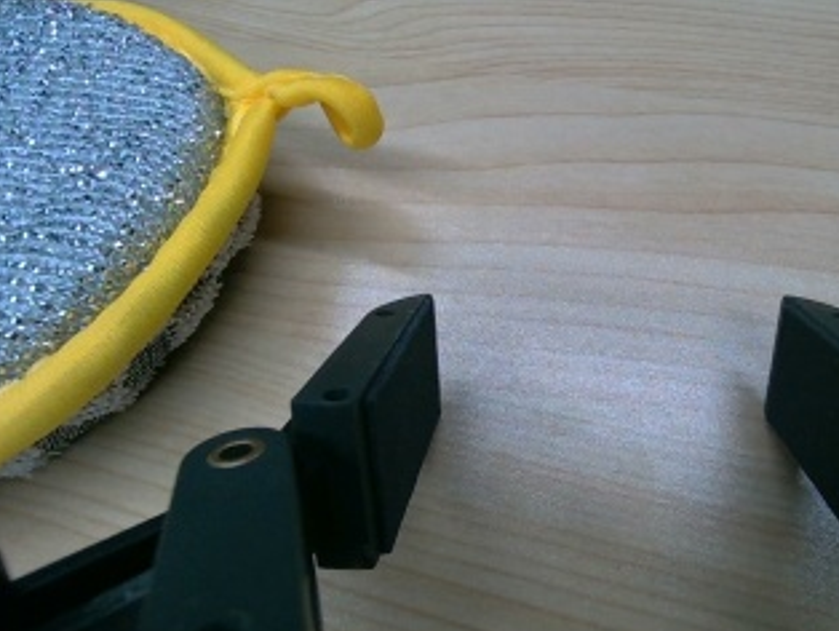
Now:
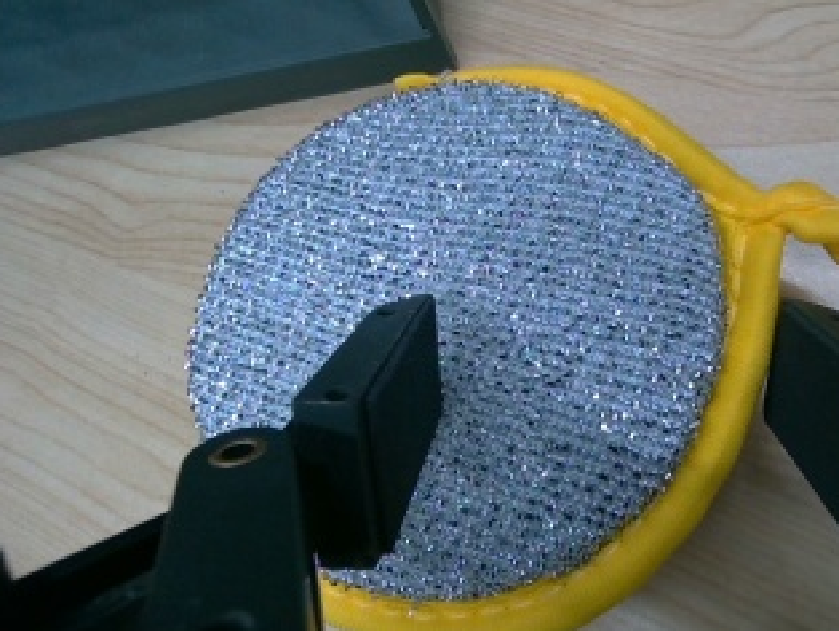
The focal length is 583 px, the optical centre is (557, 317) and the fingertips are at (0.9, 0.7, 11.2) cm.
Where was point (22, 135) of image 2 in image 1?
out of view
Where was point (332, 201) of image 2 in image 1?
out of view
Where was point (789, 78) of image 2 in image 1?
[372, 43]
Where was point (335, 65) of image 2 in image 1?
out of view
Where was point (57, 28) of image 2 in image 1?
out of view
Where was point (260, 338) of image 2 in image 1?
out of view
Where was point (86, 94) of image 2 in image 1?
out of view
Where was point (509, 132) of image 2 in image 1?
[18, 26]
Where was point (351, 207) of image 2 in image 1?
out of view
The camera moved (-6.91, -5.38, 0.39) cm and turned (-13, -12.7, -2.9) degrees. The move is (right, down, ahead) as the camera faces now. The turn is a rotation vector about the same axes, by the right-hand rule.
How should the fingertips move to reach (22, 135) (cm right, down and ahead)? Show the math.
Match in image 1: out of view, so can't triangulate
Estimated depth ≈ 17.8 cm
Right of the camera ≈ -16.5 cm
Down from the camera ≈ -5.6 cm
Offset = (right, down, depth) - fingertips = (-16.5, -5.6, 17.8) - (0.9, 0.7, 11.2) = (-17.4, -6.3, 6.6) cm
Would closing now pinch that exact spot? no
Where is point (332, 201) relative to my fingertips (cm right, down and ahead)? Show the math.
Match in image 1: out of view, so can't triangulate
Estimated depth ≈ 12.3 cm
Right of the camera = (x - centre x) × depth / focal length = (332 - 557) × 12.3 / 583 = -4.7 cm
Down from the camera = (y - centre y) × depth / focal length = (201 - 317) × 12.3 / 583 = -2.4 cm
Offset = (right, down, depth) - fingertips = (-4.7, -2.4, 12.3) - (0.9, 0.7, 11.2) = (-5.6, -3.1, 1.1) cm
Would closing now pinch that exact spot? no
